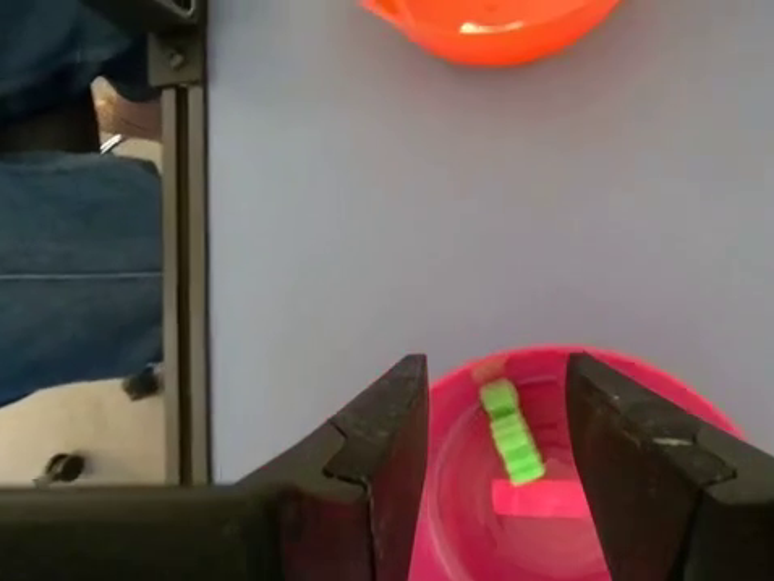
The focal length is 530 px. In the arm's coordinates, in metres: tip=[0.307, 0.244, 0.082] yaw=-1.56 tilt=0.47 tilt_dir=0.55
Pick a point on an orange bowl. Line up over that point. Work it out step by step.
Orange bowl: pixel (491, 33)
Where the gripper would land: (533, 353)
Gap right in the picture ~ -0.008 m
Gap up in the picture ~ 0.093 m
Picture right, in the arm's axes = (cos(yaw), sin(yaw)) = (cos(-1.56), sin(-1.56)) = (0.011, -1.000)
Picture up, in the arm's axes = (-sin(yaw), cos(yaw)) = (1.000, 0.011)
Move = gap right * picture right + gap up * picture up = -0.008 * (0.011, -1.000) + 0.093 * (1.000, 0.011) = (0.093, 0.009) m
Goal = tip + move = (0.307, 0.244) + (0.093, 0.009) = (0.400, 0.253) m
Length of the move = sqrt(0.093**2 + 0.009**2) = 0.093 m
Lined up to begin with (within 0.02 m)? 0.093 >= 0.02, so no
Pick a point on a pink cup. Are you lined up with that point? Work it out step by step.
Pink cup: pixel (480, 544)
Where the gripper would land: (533, 353)
Gap right in the picture ~ -0.021 m
Gap up in the picture ~ -0.070 m
Picture right, in the arm's axes = (cos(yaw), sin(yaw)) = (cos(-1.56), sin(-1.56)) = (0.011, -1.000)
Picture up, in the arm's axes = (-sin(yaw), cos(yaw)) = (1.000, 0.011)
Move = gap right * picture right + gap up * picture up = -0.021 * (0.011, -1.000) + (-0.070) * (1.000, 0.011) = (-0.070, 0.020) m
Goal = tip + move = (0.307, 0.244) + (-0.070, 0.020) = (0.237, 0.264) m
Length of the move = sqrt((-0.070)**2 + 0.020**2) = 0.073 m
Lined up (within 0.02 m)? 0.073 >= 0.02, so no
